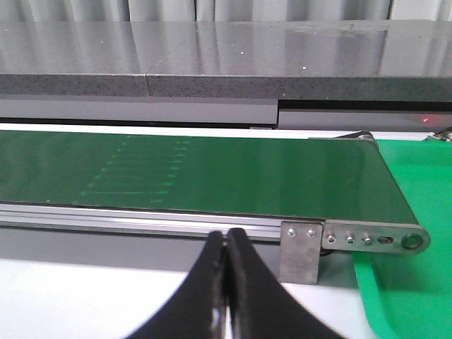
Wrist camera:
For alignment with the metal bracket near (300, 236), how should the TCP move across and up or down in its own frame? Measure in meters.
Shift 0.059 meters right and 0.089 meters down.
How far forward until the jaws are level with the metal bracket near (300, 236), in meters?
I'd say 0.151 meters.
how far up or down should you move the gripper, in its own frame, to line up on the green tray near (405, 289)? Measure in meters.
Move the gripper 0.138 meters down.
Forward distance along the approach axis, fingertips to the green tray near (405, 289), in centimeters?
About 14.8 centimeters along the axis.
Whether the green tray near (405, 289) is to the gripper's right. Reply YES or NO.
YES.
